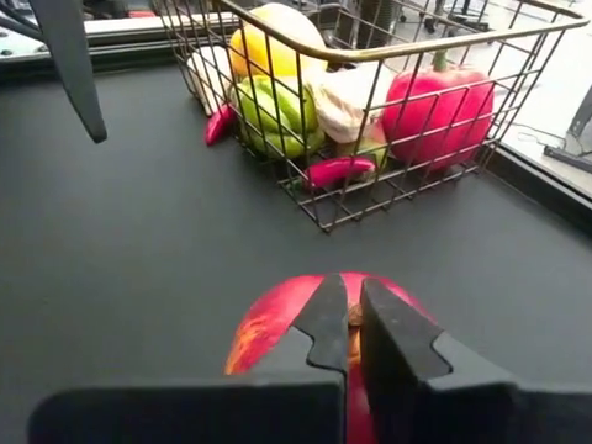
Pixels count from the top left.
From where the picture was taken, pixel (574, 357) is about 0.20 m away.
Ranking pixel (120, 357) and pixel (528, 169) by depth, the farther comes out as pixel (528, 169).
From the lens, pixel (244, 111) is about 0.30 m away.
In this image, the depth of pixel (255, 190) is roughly 0.30 m.
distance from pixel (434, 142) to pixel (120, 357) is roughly 0.24 m
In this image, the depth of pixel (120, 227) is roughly 0.26 m.
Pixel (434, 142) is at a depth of 0.29 m.
